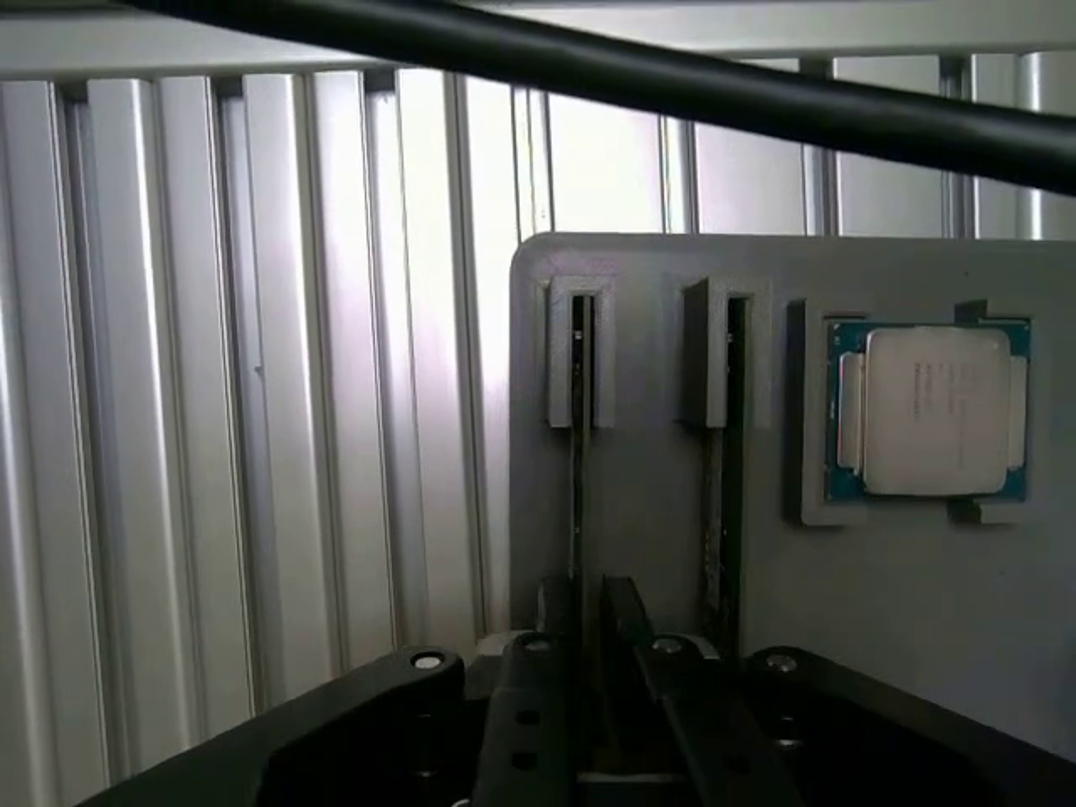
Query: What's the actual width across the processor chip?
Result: 51 millimeters
